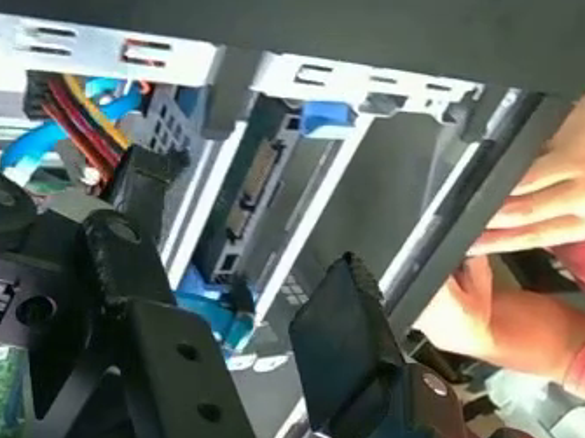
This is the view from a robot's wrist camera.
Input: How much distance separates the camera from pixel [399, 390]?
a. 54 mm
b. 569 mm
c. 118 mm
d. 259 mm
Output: c
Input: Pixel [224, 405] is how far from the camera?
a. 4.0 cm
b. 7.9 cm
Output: b
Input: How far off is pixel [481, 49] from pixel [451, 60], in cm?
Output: 1.0 cm
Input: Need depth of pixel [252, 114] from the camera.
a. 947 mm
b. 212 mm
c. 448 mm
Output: b
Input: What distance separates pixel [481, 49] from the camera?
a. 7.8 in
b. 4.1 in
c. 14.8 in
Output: a
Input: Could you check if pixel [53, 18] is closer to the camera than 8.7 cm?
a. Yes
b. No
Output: b
